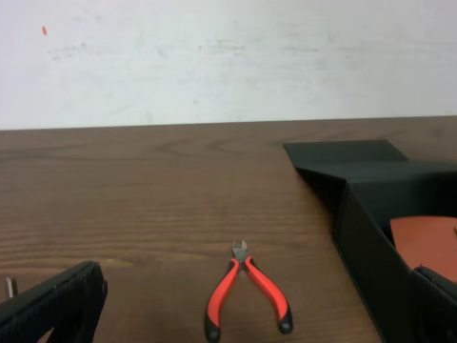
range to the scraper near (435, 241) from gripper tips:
234 mm.
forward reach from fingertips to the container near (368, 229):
148 mm.
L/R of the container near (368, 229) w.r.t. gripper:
Right.
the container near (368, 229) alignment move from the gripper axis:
Right 98 mm, then down 90 mm.
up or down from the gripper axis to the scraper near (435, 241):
Down.
